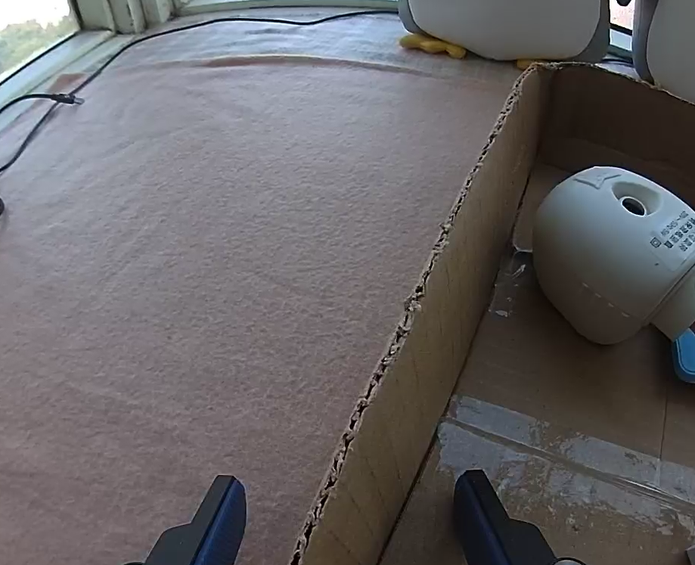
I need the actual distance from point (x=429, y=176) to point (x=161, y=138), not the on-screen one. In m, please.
approximately 0.168 m
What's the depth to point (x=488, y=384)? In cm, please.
approximately 14.2 cm
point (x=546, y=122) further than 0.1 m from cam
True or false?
true
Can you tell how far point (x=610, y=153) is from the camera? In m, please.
approximately 0.206 m
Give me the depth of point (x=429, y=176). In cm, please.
approximately 22.3 cm
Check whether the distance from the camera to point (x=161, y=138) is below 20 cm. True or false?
false
